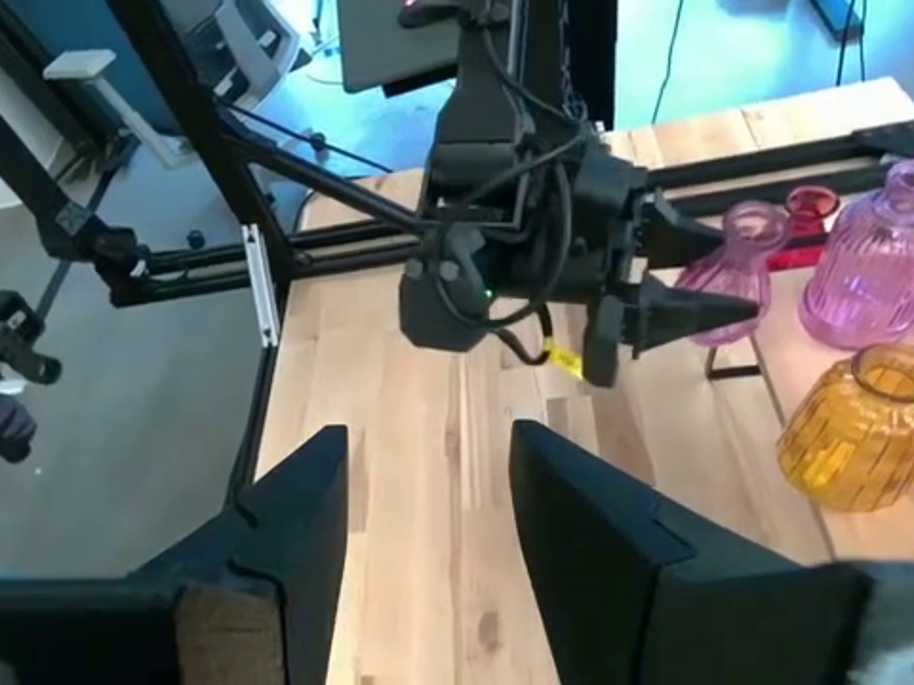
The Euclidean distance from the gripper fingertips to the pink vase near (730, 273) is 37.9 cm.
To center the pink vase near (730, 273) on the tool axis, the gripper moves 22.5 cm to the right and 4.3 cm down.
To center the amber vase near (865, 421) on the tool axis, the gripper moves 24.3 cm to the right and 9.3 cm down.
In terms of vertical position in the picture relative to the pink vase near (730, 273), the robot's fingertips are further down.
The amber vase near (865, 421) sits 32.1 cm from the gripper's fingertips.
